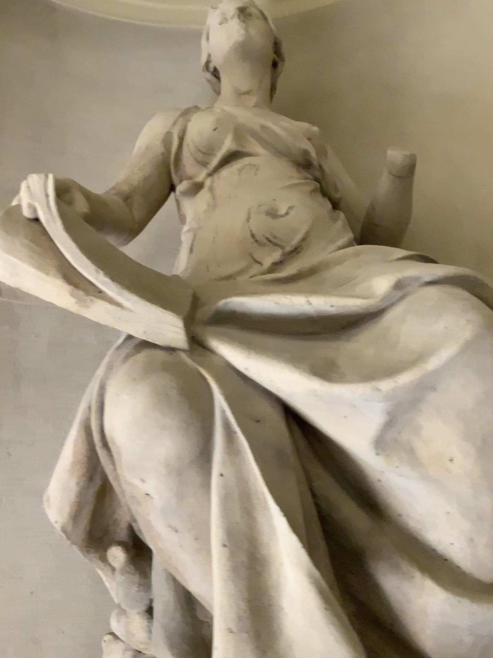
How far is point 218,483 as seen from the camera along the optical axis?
1042 millimetres

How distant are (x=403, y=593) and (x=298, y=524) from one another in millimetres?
267

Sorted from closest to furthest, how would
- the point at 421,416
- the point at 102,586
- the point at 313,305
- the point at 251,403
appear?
the point at 421,416
the point at 251,403
the point at 313,305
the point at 102,586

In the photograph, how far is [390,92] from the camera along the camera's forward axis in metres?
2.85

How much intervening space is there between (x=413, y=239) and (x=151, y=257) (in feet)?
4.06

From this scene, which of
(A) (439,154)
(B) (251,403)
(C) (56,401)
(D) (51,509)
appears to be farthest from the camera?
(A) (439,154)

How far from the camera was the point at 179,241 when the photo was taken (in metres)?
2.46

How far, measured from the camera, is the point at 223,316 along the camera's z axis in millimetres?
1298

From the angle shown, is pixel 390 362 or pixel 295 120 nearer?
pixel 390 362

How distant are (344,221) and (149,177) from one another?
0.75m

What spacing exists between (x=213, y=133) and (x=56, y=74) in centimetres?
134

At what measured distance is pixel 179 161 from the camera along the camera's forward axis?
83.7 inches

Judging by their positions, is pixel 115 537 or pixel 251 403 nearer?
pixel 251 403

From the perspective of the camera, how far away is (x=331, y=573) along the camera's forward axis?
1106mm

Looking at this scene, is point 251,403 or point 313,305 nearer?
point 251,403

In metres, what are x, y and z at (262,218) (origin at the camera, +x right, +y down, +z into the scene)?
(0.05, -0.35, 1.79)

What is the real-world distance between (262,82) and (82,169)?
3.14 feet

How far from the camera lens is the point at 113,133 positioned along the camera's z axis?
284cm

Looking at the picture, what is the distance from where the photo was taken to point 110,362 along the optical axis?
46.6 inches

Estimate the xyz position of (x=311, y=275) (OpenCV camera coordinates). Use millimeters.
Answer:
(168, -139, 1471)

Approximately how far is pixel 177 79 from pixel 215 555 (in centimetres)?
282

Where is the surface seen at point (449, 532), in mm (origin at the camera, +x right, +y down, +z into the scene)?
(387, 392, 1059)

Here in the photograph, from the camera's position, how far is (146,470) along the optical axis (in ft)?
3.42
